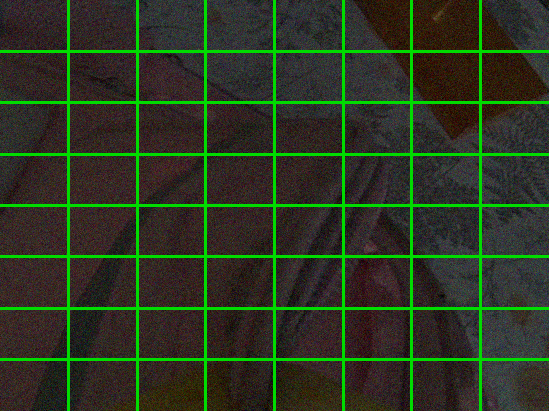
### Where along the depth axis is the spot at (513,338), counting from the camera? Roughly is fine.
0.39 m

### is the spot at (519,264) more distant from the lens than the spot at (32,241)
Yes

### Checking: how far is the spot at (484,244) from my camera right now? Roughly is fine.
0.41 m

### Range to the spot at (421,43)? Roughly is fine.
0.46 m

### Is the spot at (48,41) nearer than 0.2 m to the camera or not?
No

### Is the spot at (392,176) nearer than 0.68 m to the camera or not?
Yes

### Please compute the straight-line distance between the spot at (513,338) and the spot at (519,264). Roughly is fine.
0.06 m

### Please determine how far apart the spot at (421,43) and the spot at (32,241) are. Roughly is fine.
0.36 m

